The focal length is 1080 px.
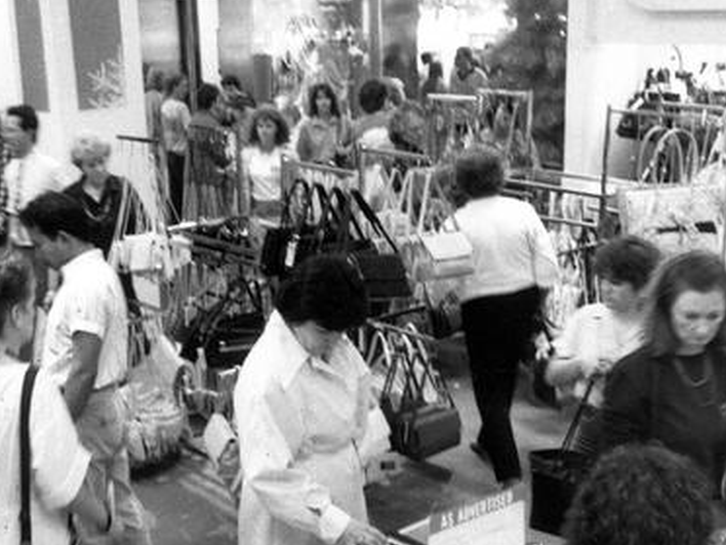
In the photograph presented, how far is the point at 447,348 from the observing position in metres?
7.19

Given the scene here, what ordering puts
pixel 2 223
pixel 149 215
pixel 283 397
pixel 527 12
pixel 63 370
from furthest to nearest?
pixel 527 12 → pixel 149 215 → pixel 2 223 → pixel 63 370 → pixel 283 397

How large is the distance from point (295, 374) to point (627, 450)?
1250 millimetres

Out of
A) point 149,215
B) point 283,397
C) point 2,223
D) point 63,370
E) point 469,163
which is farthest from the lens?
point 149,215

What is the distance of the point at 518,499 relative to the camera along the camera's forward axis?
8.62 feet

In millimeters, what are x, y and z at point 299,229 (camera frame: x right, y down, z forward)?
(-267, -180, 4522)

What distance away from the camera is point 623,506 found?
1.66 metres

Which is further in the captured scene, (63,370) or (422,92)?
(422,92)

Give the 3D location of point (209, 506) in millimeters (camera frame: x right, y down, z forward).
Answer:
(-721, 1103, 5018)

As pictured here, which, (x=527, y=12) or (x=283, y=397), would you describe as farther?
(x=527, y=12)

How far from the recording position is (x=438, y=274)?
443 cm

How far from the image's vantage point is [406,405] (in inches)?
189

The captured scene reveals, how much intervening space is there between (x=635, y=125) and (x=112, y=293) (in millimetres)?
5482

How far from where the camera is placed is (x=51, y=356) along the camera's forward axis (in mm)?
3583

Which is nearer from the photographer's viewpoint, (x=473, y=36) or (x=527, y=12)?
(x=527, y=12)

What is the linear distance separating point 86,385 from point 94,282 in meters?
0.34

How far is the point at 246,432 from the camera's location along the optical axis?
2866 mm

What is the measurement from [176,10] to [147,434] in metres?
11.9

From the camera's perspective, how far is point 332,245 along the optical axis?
4433 millimetres

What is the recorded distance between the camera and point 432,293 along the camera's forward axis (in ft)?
16.5

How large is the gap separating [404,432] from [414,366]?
39cm

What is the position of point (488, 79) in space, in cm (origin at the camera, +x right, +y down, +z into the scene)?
(107, -165, 926)

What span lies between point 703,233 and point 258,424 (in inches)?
131
